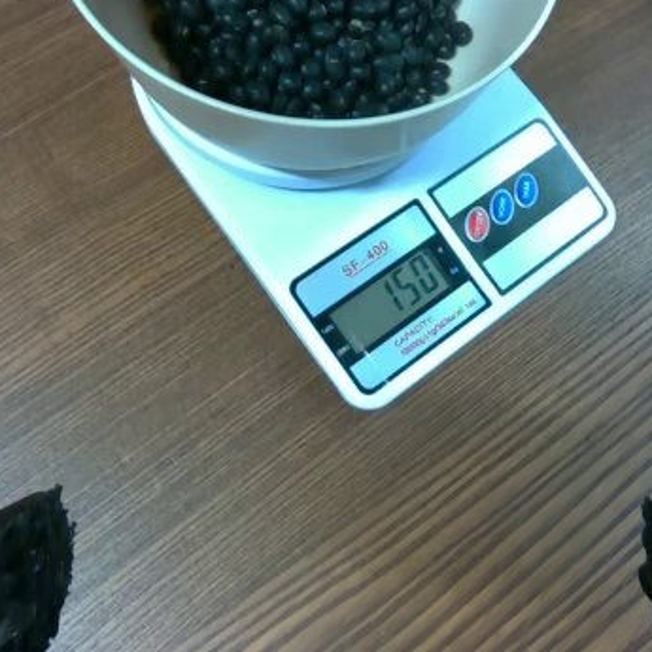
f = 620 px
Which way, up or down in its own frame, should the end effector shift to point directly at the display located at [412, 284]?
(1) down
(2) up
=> 1
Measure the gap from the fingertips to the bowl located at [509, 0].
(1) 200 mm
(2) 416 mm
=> 1
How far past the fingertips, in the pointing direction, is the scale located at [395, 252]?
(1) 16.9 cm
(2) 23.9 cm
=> 1
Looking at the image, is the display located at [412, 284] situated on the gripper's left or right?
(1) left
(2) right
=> 2
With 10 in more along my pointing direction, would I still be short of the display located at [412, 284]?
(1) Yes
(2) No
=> 2
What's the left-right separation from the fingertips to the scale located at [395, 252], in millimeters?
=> Right: 10 mm.
